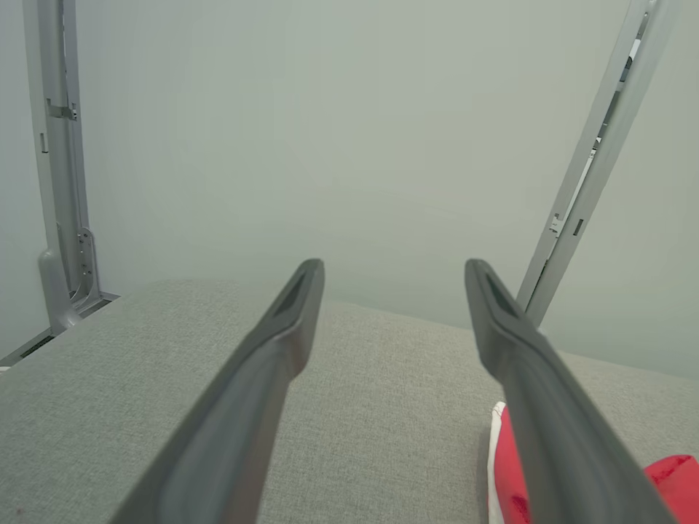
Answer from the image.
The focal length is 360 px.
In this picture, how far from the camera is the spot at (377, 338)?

~42.4 centimetres

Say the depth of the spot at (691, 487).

~19.4 centimetres

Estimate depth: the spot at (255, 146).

~70.6 centimetres

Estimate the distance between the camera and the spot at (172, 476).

~5.6 centimetres

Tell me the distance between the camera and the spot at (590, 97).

~57.0 centimetres

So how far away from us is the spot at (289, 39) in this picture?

~61.9 centimetres

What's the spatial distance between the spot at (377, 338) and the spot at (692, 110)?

~67.3 centimetres

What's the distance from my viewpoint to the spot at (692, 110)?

~54.1 centimetres

